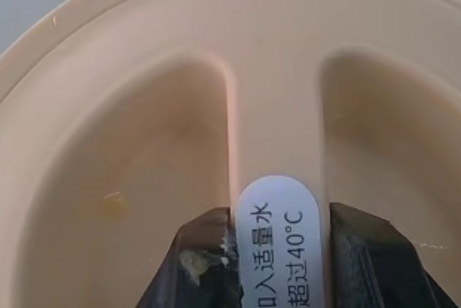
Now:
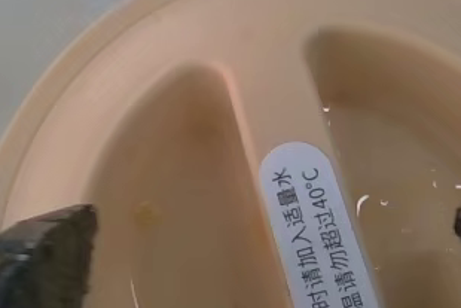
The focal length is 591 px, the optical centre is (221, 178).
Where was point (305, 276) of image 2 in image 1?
moved
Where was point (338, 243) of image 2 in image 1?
moved
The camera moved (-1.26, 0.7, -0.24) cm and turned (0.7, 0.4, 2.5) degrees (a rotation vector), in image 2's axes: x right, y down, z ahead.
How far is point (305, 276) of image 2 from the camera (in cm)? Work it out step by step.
In image 1: it moved, so can't triangulate
Estimated depth ≈ 9.5 cm
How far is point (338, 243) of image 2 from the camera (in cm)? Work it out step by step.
In image 1: it moved, so can't triangulate
Estimated depth ≈ 9.6 cm
